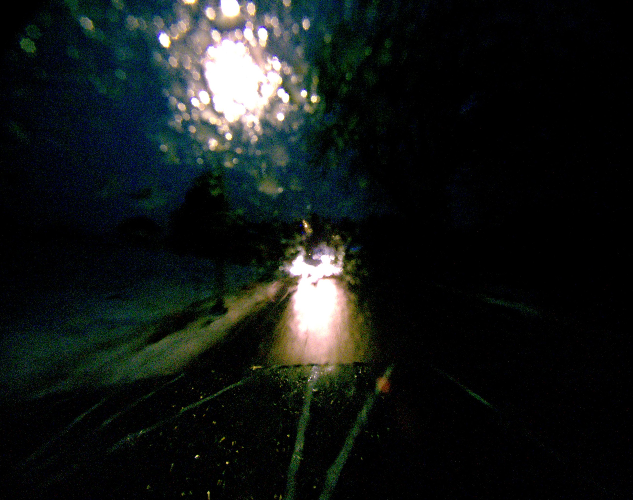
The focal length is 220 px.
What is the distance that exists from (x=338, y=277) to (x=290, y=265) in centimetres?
1447

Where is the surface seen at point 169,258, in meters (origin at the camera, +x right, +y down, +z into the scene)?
(-19.03, 0.72, 28.56)

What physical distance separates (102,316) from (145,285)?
217 inches

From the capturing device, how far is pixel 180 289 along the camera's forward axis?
37.0 feet

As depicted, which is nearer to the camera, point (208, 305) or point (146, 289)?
point (208, 305)

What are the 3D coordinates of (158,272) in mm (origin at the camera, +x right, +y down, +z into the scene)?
(-12015, 1475, 16820)

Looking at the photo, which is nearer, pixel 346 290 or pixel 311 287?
pixel 346 290

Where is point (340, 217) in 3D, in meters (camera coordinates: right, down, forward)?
(5.55, -8.59, 54.71)

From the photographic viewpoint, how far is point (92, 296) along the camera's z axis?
9020 millimetres

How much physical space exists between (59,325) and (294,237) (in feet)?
211

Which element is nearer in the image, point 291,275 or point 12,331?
point 12,331

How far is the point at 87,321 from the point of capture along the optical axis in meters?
6.39

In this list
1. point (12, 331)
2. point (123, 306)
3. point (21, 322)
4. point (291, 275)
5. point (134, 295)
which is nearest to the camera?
point (12, 331)

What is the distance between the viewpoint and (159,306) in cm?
840

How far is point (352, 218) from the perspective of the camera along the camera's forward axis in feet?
185

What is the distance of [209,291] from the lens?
11.0 m

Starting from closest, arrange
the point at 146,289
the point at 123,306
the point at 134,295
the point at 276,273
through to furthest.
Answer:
the point at 123,306
the point at 134,295
the point at 146,289
the point at 276,273

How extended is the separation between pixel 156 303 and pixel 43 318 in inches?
112

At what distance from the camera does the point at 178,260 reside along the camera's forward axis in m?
25.8

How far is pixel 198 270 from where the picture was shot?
18758 mm

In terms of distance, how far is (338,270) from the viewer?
750 inches

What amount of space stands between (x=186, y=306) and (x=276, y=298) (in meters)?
3.40

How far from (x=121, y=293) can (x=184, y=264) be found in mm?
13570
